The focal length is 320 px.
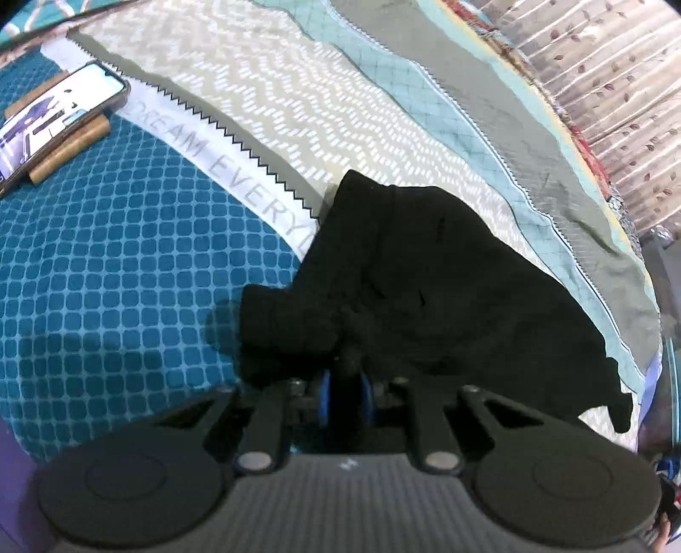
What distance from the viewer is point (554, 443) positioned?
0.188 feet

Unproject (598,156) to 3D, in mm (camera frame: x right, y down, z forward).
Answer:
(1057, -578, 934)

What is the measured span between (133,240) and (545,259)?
1.890 feet

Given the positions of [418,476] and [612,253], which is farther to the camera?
[612,253]

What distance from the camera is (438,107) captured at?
1.359ft

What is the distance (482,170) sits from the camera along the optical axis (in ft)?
1.453

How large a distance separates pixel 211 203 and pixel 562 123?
0.894m

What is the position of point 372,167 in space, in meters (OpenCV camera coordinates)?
(0.024, -0.125, 0.299)

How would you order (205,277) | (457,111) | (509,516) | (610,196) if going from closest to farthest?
(509,516) < (205,277) < (457,111) < (610,196)

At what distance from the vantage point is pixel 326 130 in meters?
0.284

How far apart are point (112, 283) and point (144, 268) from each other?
0.87 inches

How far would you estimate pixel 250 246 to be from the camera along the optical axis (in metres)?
0.198

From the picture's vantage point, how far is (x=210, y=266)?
0.596 ft

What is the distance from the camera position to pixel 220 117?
8.55 inches

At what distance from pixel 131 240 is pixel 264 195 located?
10.0 cm

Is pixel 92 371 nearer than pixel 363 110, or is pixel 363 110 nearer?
pixel 92 371

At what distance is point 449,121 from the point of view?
422 mm

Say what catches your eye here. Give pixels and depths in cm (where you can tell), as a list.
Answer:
- leaf-print curtain [617, 85]
- bed [107, 264]: 14.5 cm
- black pants [426, 289]
- phone [55, 119]
- pale zigzag panel [298, 106]: 28.1 cm
